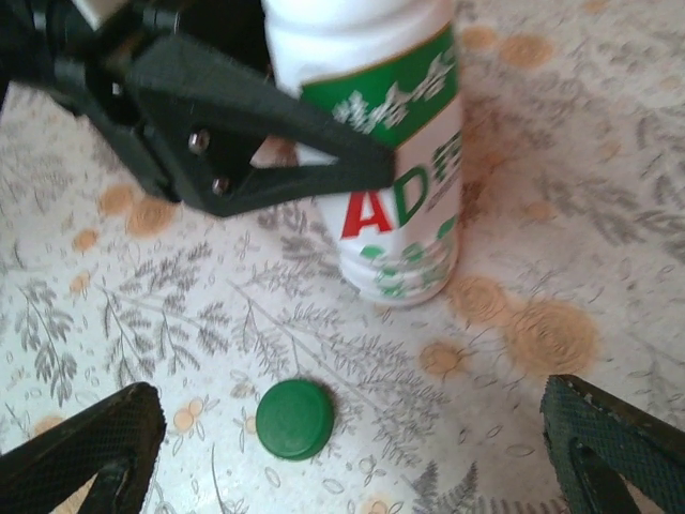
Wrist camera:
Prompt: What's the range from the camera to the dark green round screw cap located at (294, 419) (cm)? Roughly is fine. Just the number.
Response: 21

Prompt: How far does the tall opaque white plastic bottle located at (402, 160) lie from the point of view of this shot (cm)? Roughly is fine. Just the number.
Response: 14

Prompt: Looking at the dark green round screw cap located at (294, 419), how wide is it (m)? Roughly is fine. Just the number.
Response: 0.04

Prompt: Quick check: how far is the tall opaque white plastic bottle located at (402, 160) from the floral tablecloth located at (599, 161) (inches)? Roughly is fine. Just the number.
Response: 7

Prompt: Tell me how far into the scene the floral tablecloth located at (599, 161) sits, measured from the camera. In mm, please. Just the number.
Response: 253

